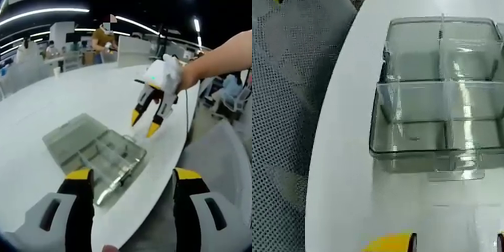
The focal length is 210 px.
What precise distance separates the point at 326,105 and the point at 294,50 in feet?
0.351

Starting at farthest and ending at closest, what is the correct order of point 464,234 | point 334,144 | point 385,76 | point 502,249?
1. point 334,144
2. point 385,76
3. point 464,234
4. point 502,249

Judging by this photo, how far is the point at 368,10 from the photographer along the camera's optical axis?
0.340 m

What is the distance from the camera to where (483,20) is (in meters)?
0.195

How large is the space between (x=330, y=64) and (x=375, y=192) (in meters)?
0.207

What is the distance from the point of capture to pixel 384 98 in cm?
17.3

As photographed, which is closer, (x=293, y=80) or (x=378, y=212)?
(x=378, y=212)

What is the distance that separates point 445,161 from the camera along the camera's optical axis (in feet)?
0.446

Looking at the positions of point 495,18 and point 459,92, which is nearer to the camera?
point 459,92

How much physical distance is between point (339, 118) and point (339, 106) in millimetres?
16

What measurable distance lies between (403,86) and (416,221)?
10.6 centimetres

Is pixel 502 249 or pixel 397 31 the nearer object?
pixel 502 249

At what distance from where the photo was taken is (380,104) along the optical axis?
17.2 cm

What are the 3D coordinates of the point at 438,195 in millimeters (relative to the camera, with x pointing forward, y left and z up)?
(159, -47, -57)

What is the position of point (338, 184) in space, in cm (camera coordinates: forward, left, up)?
(18.7, 3.8, -5.1)

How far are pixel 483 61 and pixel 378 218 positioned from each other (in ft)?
0.583

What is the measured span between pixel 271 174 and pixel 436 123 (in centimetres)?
17.8

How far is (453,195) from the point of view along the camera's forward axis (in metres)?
0.156

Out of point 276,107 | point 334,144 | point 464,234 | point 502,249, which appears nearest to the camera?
point 502,249

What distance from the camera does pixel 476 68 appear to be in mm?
198

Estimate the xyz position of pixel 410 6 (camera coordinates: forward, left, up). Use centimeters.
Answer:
(32.1, -4.0, 20.5)

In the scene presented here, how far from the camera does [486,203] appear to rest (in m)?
0.145

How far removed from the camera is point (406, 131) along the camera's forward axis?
0.644ft
